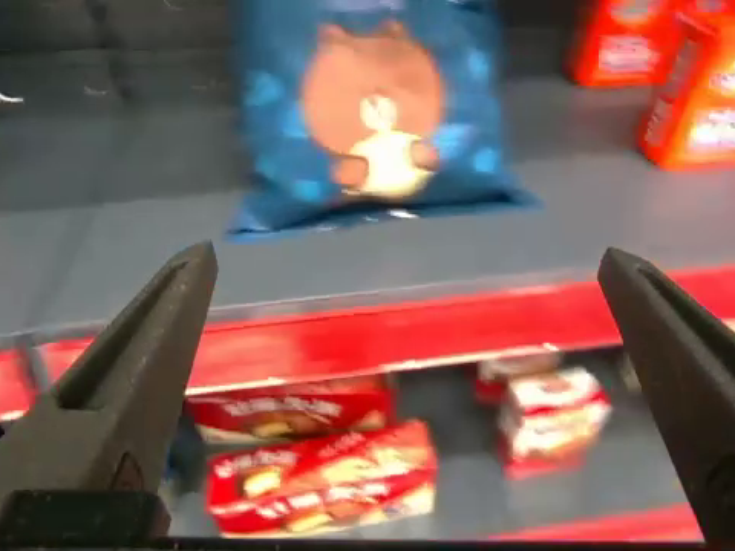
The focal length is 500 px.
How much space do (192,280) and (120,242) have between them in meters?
0.275

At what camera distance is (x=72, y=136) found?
1.485 ft

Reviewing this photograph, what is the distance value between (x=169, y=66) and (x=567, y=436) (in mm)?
603

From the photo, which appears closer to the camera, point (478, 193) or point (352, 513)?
point (478, 193)

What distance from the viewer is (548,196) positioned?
375mm

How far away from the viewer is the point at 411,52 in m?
0.341

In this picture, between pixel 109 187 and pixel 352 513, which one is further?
pixel 352 513

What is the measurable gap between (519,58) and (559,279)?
331 millimetres

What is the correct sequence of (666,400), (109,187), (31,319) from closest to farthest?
(666,400), (31,319), (109,187)

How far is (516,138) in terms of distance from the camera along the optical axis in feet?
1.447

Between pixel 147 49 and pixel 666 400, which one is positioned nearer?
pixel 666 400

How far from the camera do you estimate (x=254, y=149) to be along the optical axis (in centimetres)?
33.8

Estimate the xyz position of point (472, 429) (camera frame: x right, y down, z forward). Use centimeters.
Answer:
(14.0, 20.7, 67.0)

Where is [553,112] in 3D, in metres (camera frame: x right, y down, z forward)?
(0.178, -0.157, 0.476)

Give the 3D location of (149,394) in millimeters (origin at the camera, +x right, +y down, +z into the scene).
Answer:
(-37, 20, 84)

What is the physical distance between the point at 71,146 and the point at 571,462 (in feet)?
2.187

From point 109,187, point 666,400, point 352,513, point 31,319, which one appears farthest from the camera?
point 352,513

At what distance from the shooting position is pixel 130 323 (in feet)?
0.296

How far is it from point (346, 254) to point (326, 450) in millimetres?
285

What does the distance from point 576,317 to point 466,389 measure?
0.406 meters

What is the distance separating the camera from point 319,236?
345 mm

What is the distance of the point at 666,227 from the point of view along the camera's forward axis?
0.347 meters

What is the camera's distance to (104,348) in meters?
0.085
